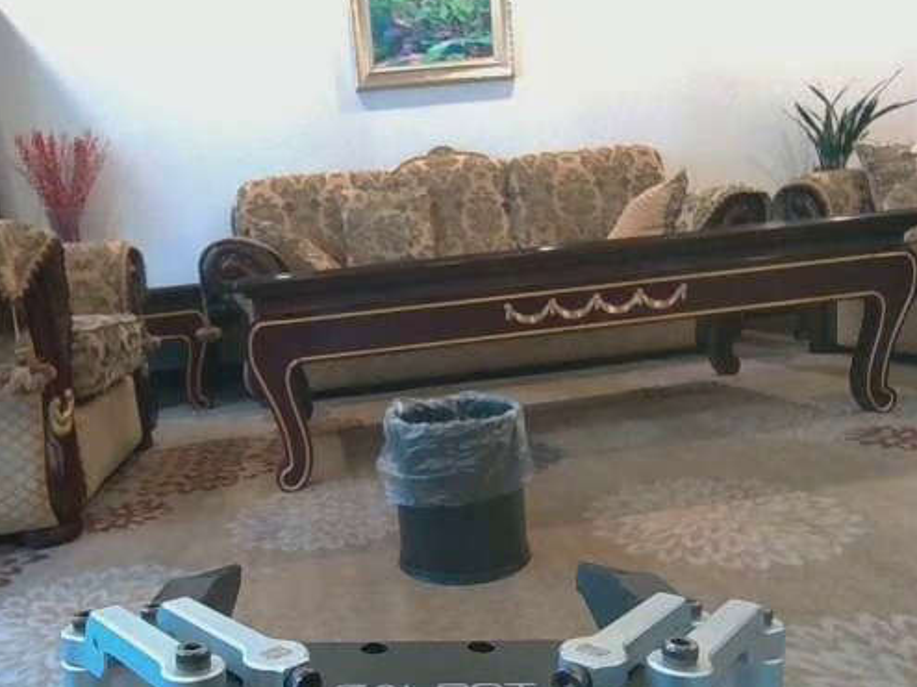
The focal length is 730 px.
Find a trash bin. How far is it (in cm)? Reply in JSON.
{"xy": [454, 458], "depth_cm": 112.9}
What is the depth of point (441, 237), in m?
3.42
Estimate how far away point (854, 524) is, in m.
1.22
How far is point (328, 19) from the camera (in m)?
3.51
